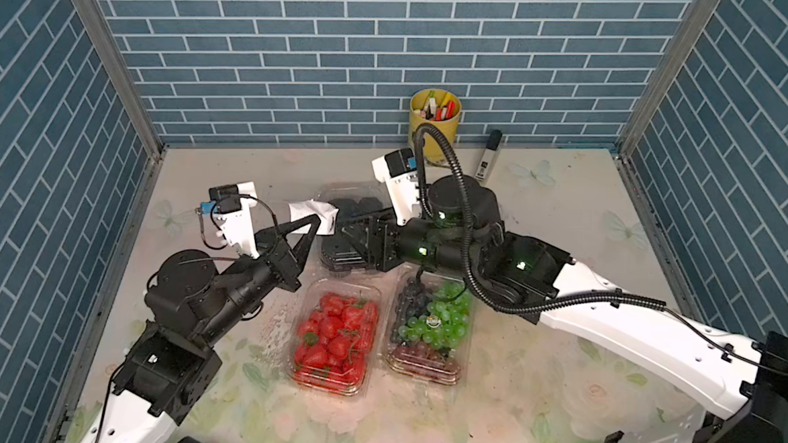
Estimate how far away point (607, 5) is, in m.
0.986
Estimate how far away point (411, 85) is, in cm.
113.6
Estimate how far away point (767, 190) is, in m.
0.828
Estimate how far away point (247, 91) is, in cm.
114.3
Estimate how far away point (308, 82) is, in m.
1.131
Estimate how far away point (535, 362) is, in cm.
89.4
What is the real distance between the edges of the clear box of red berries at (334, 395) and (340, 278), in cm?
22.3
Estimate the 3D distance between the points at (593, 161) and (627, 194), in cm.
11.8
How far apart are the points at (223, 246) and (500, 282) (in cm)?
31.7
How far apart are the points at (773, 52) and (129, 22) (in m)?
1.180
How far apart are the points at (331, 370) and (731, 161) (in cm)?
81.7
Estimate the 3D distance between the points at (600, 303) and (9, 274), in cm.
83.7
